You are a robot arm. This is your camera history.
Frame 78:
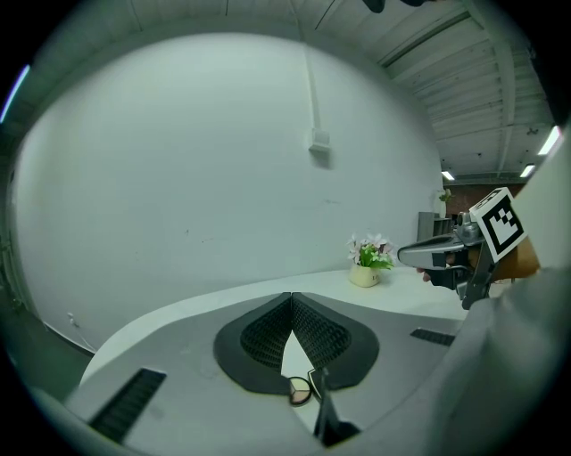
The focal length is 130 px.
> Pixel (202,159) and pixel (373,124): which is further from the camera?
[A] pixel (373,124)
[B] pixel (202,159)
A
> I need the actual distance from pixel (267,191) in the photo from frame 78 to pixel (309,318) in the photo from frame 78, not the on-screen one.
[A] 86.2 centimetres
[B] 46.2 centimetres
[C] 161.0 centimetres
B
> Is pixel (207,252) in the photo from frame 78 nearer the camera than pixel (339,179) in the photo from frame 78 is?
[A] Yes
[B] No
A
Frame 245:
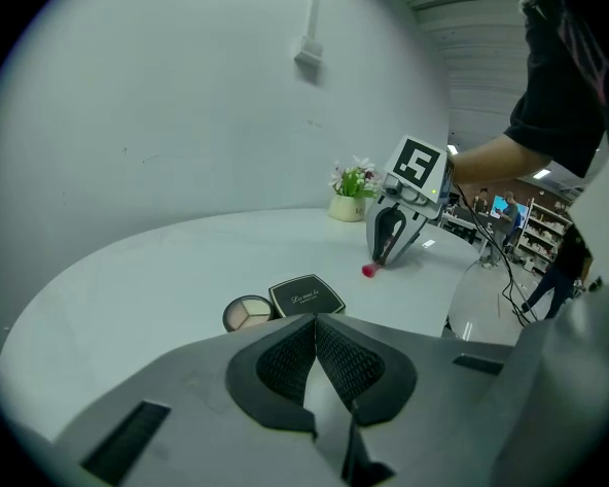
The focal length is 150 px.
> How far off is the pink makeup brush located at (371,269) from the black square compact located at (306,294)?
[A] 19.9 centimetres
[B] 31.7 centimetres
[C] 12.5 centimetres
C
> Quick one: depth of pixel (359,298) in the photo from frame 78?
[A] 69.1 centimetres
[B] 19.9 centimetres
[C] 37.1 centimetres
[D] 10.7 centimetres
C
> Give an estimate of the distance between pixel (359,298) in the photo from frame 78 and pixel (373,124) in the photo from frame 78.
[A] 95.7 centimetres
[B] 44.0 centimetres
A
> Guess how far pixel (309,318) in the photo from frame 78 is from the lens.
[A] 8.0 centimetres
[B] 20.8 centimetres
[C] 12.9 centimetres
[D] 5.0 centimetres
A
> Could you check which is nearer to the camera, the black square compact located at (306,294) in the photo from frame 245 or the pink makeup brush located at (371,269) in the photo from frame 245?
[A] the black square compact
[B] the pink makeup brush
A
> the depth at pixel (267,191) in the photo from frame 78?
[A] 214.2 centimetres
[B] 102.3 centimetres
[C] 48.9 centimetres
C
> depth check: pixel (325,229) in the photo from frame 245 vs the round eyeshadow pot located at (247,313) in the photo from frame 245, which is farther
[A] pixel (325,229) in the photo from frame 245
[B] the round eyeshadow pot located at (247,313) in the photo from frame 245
A
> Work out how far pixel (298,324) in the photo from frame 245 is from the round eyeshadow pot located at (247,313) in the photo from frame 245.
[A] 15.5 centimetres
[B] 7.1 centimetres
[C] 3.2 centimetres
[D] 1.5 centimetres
B
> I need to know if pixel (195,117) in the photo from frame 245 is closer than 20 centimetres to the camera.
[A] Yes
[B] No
B
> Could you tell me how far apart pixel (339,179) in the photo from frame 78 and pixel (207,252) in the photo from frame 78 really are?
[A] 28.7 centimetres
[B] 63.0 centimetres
B
